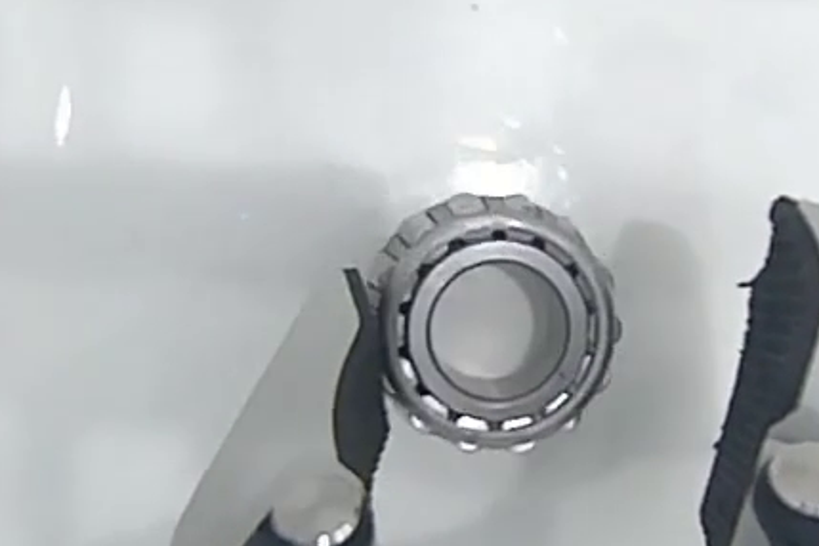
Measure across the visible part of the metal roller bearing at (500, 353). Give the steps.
Physical size: about 3.4 cm
Opposite edges: (500, 197), (500, 447)
Apparent size = 447 - 197 = 250 px
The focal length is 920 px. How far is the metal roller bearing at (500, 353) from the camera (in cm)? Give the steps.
Depth = focal length * physical size / apparent size = 920 * 3.4 / 250 = 12.5 cm
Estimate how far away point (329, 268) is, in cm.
14.1
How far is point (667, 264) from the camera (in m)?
0.148
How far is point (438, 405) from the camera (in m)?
0.124
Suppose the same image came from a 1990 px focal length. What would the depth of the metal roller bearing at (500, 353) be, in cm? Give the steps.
Depth = focal length * physical size / apparent size = 1990 * 3.4 / 250 = 27.1 cm
